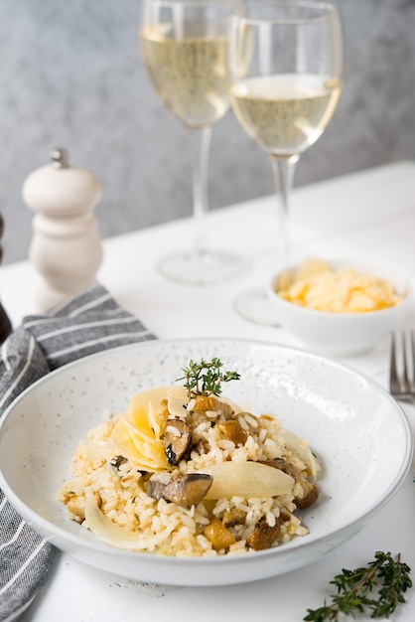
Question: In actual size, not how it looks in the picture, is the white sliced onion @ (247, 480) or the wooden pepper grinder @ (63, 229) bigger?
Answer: The wooden pepper grinder

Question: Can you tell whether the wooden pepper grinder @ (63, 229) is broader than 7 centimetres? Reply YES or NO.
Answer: NO

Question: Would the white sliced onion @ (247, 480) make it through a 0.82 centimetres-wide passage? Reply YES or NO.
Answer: NO

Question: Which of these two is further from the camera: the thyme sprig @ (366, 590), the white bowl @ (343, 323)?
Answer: The white bowl

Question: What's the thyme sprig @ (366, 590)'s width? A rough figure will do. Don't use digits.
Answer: Three centimetres

